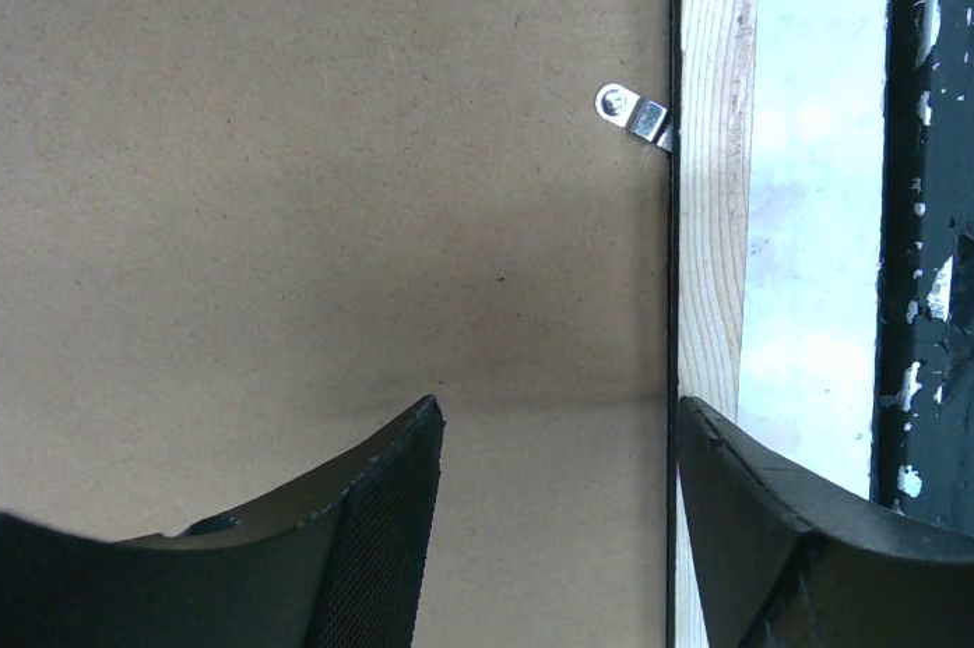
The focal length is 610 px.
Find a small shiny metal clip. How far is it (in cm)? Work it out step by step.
Location: (630, 111)
Edge pixels: (597, 94), (673, 132)
Span in pixels = √((673 − 597)² + (132 − 94)²) = 85 px
Real span ≈ 2.0 cm
Depth = focal length × real span ÷ span in pixels = 610 × 2.0 ÷ 85 = 14.4 cm
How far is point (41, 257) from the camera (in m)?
0.152
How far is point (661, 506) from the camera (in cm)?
18.3
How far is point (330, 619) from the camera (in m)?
0.074
